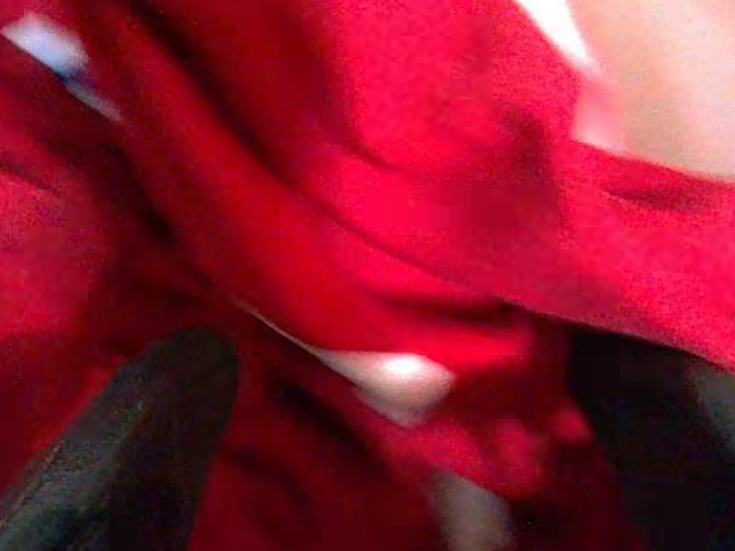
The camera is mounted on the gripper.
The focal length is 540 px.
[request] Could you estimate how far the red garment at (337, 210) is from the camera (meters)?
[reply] 0.084 meters or so.
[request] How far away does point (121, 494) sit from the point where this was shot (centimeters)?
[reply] Around 6.1 centimeters.
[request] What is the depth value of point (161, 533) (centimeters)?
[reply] It's roughly 7.2 centimeters from the lens.
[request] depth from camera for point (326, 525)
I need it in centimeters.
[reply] It's roughly 11.2 centimeters from the lens.
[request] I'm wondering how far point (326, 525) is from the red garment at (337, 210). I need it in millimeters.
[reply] I'd say 69 millimeters.
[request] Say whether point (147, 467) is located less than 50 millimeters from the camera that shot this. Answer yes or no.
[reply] No
